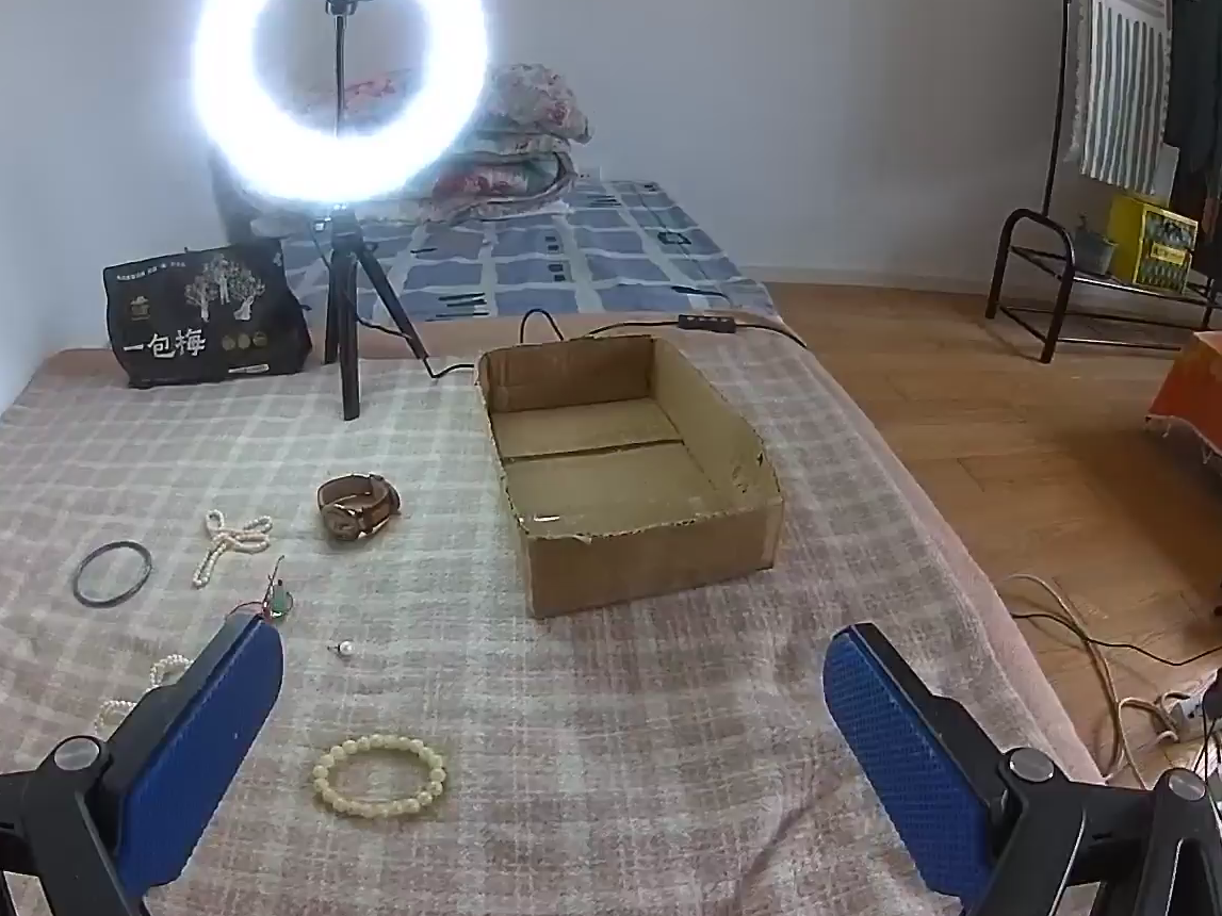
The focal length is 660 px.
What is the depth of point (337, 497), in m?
0.49
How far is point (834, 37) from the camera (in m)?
1.52
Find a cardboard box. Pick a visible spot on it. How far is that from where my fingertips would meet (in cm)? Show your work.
Where the fingertips would meet: at (552, 608), depth ~ 12.9 cm
Cardboard box: at (634, 477), depth ~ 50.8 cm
Forward = object depth - fingertip depth = 50.8 - 12.9 = 37.9 cm
Right of the fingertips ~ 6.7 cm
Down from the fingertips ~ 0.2 cm
Straight-line distance = sqrt(forward**2 + right**2 + down**2) = sqrt(37.9**2 + 6.7**2 + 0.2**2) = 38.5 cm
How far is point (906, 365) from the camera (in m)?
1.44
